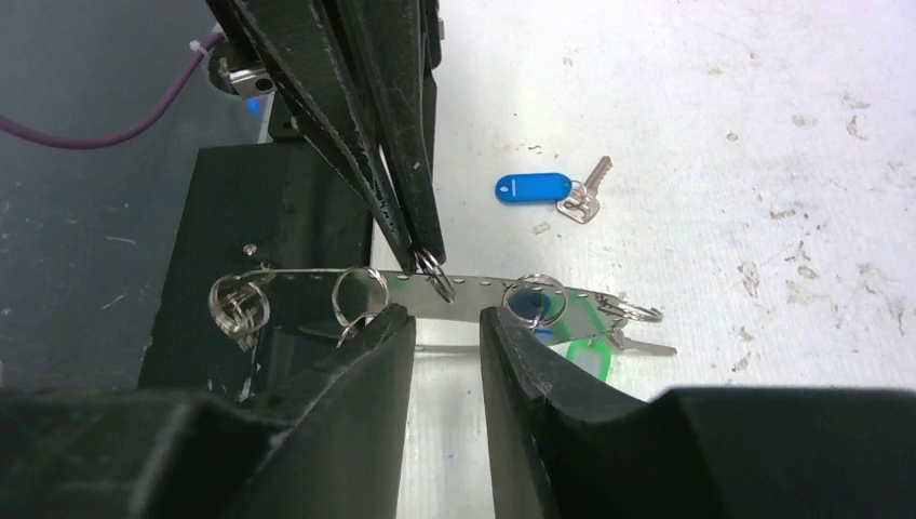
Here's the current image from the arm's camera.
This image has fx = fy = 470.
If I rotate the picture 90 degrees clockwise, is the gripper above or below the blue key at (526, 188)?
above

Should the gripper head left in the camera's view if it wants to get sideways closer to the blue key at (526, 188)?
no

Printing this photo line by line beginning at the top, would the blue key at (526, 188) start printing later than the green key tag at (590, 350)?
no

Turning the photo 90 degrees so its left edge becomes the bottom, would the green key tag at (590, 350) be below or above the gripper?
above

